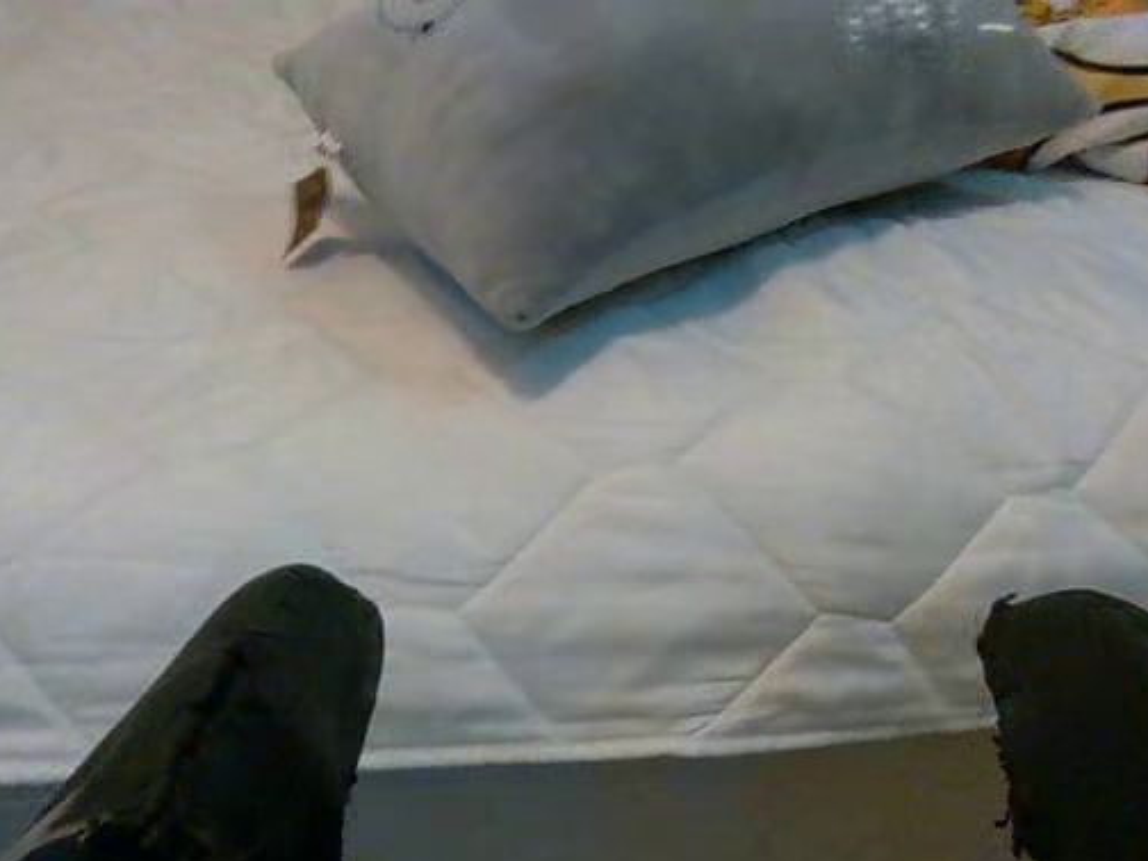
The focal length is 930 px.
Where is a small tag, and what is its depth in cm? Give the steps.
Location: (310, 192)
Opposite edges: (304, 243), (316, 168)
Apparent span = sqrt((316 - 304)**2 + (243 - 168)**2) = 76 px
Actual span ~ 4.0 cm
Distance = focal length * actual span / apparent span = 930 * 4.0 / 76 = 48.9 cm
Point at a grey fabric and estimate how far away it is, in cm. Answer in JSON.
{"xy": [563, 149], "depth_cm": 39.6}
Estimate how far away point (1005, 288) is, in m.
0.496
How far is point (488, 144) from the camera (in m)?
0.397
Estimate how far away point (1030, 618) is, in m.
0.096
